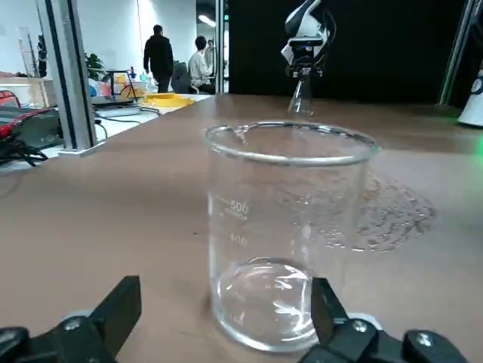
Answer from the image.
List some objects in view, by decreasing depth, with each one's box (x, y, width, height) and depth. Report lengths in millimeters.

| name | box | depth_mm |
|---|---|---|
| yellow plastic tray | [142, 93, 53, 14] | 1122 |
| cardboard box | [0, 77, 57, 32] | 912 |
| clear glass beaker | [206, 121, 173, 231] | 166 |

